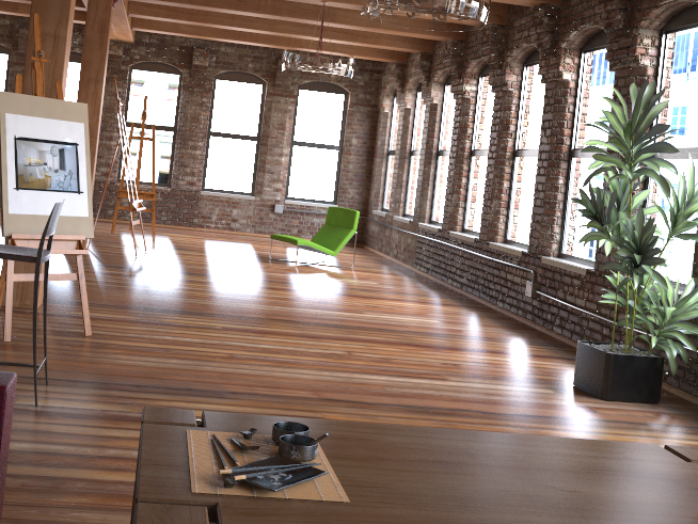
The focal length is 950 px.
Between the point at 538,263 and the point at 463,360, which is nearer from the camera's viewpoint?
the point at 463,360

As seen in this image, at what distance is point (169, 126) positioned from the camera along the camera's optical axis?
16.3 m

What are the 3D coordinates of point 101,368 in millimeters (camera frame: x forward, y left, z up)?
(5475, 1428, -615)

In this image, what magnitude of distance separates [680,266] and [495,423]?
8.55 feet

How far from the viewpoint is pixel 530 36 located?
9.80 meters

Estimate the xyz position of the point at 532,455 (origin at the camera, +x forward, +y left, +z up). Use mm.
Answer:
(2751, -508, -534)

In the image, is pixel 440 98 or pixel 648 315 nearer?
pixel 648 315

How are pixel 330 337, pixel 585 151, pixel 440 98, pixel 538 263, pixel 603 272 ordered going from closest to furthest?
pixel 585 151 → pixel 330 337 → pixel 603 272 → pixel 538 263 → pixel 440 98

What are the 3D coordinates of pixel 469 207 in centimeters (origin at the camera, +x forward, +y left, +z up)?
(1197, -150, 69)

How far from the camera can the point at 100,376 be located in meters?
5.30

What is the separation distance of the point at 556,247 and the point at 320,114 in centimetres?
829

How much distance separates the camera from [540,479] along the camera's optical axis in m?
2.53

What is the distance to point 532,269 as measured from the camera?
943 centimetres

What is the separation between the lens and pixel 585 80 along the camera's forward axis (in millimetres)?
9019

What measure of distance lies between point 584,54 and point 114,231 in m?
8.05

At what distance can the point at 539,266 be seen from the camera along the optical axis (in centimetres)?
932

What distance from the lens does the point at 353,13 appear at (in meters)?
11.6

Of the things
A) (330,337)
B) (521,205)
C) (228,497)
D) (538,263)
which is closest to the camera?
(228,497)

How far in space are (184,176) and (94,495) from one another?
13.1 metres

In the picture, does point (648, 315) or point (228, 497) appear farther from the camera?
point (648, 315)

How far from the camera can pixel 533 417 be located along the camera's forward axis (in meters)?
5.62

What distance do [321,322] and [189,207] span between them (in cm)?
875

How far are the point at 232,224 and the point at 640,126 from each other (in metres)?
11.0
